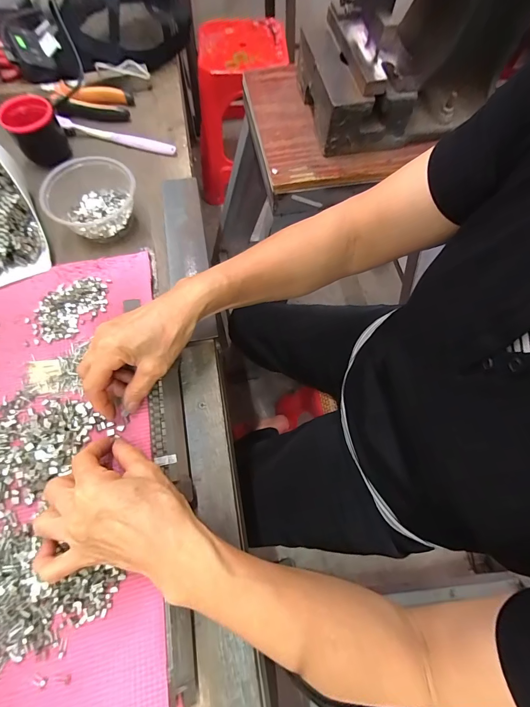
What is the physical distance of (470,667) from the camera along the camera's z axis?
194 mm

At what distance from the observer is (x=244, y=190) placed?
0.861 meters

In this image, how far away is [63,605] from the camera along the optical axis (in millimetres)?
267

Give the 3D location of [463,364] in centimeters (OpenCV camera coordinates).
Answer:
(14.9, 0.8, 24.3)

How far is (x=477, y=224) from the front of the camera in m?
0.248

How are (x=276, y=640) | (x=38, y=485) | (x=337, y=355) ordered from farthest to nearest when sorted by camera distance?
(x=337, y=355) > (x=38, y=485) > (x=276, y=640)

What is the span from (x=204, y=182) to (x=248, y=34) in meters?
0.487

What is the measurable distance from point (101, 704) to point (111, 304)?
351 millimetres

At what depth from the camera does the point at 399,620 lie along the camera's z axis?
9.57 inches

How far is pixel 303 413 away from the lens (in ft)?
2.665

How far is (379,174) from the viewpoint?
1.726 feet

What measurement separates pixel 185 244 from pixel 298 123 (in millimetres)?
335

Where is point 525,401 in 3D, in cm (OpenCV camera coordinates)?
(15.7, 2.9, 19.5)

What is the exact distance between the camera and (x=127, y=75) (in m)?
0.497

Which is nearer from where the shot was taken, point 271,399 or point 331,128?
point 331,128

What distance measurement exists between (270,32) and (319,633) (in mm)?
1504

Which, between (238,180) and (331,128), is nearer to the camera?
(331,128)

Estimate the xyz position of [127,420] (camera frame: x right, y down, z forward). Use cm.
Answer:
(-13.8, 6.7, 32.7)

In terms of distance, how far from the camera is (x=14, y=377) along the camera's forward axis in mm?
341

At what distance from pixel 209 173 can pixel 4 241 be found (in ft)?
3.597

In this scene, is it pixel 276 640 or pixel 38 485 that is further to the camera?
pixel 38 485

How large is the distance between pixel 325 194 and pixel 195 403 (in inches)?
16.24

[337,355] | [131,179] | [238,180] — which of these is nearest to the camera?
[131,179]
